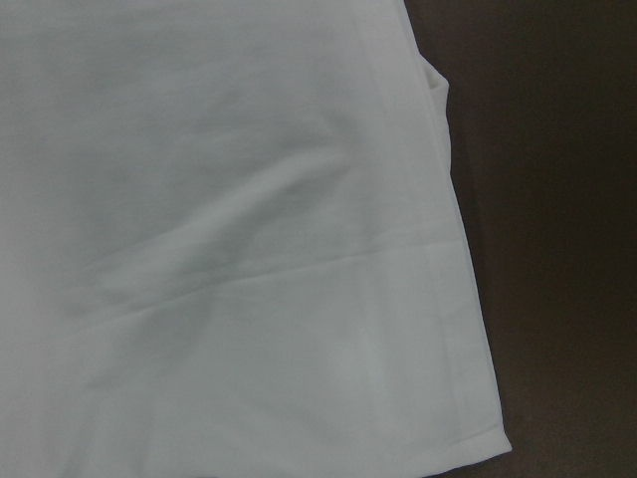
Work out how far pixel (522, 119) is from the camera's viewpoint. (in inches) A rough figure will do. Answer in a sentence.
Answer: The z-distance from the camera to pixel (522, 119) is 10 in.
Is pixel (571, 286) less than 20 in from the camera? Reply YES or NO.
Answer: YES.
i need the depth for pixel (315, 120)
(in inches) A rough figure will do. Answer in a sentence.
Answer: Looking through the camera, pixel (315, 120) is about 10 in away.
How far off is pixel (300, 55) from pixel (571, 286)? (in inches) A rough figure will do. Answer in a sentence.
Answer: Pixel (571, 286) and pixel (300, 55) sit about 8 in from each other.
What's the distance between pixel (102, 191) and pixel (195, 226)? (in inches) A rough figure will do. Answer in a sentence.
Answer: Between pixel (102, 191) and pixel (195, 226), the distance is 2 in.
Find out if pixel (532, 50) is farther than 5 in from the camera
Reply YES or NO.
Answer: YES.
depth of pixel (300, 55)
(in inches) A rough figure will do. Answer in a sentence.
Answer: Looking through the camera, pixel (300, 55) is about 10 in away.
